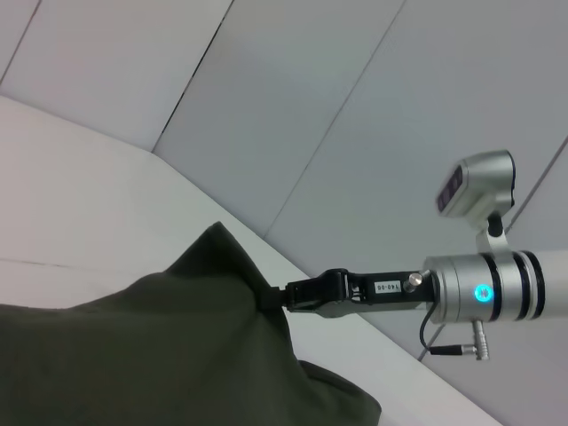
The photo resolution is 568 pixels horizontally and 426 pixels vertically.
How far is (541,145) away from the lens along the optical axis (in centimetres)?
84.2

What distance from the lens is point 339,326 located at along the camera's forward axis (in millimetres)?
811

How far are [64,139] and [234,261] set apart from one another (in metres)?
0.539

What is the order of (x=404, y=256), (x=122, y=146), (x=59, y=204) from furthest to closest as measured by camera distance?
(x=122, y=146) > (x=404, y=256) > (x=59, y=204)

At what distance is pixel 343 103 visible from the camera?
3.354ft

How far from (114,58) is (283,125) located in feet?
1.151

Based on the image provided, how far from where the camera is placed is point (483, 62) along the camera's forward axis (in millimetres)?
901

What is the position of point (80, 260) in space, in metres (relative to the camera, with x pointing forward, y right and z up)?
(0.527, -0.191, -0.043)

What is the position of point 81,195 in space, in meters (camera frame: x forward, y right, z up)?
(0.707, -0.256, 0.027)

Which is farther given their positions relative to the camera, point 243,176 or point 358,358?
point 243,176

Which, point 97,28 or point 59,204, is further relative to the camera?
point 97,28

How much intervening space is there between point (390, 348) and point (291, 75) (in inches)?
22.00

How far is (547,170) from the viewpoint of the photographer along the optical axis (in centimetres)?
83.6

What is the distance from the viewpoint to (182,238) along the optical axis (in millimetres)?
780

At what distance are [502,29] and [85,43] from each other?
0.725 m

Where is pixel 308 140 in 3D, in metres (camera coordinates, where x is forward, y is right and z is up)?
(1.049, 0.059, 0.148)

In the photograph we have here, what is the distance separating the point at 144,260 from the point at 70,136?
449 millimetres

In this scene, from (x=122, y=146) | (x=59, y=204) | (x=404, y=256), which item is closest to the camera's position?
(x=59, y=204)

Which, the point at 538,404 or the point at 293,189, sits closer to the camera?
the point at 538,404

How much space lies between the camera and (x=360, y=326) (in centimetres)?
88.1

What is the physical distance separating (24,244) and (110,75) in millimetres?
655

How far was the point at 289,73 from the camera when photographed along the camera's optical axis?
108.4 centimetres

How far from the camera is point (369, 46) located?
100.7 centimetres
